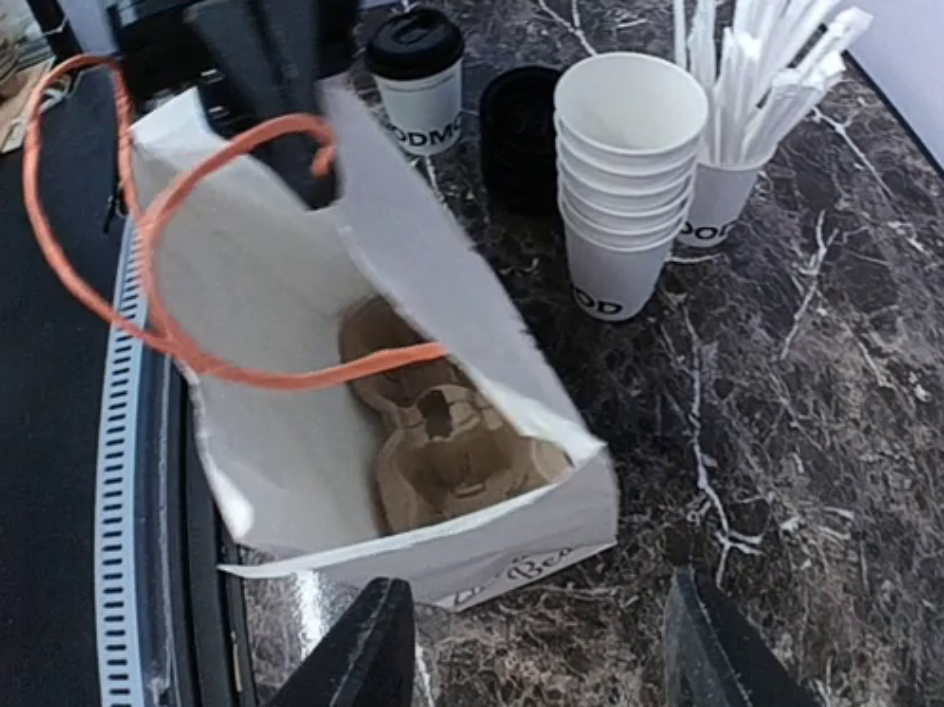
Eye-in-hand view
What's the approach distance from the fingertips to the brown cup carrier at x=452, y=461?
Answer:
I'd say 22.0cm.
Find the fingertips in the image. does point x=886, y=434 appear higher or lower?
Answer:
In the image, point x=886, y=434 appears higher than the fingertips.
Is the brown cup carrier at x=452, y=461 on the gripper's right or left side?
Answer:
Easy: left.
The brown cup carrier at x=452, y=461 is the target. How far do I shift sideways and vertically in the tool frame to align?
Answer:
Go 5.1cm to the left and 16.5cm down.
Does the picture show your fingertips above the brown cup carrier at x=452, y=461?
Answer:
No.
